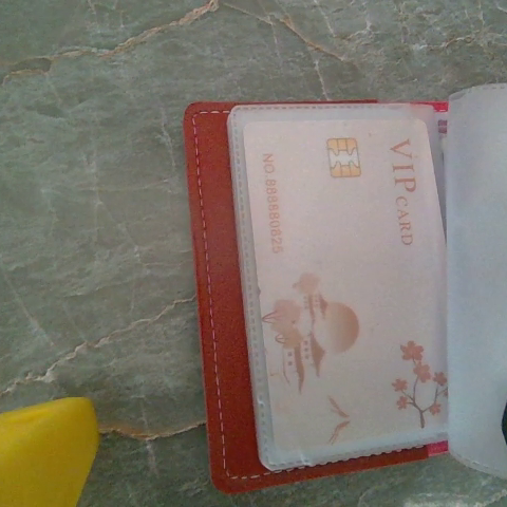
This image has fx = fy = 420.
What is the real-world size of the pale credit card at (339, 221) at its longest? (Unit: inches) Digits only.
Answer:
3.7
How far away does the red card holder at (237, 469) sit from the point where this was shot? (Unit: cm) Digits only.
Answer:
10.3
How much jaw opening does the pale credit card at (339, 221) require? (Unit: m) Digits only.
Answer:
0.056
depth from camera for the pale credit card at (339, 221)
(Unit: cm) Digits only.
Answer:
11.2
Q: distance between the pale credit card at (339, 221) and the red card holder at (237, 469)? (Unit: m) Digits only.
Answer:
0.069
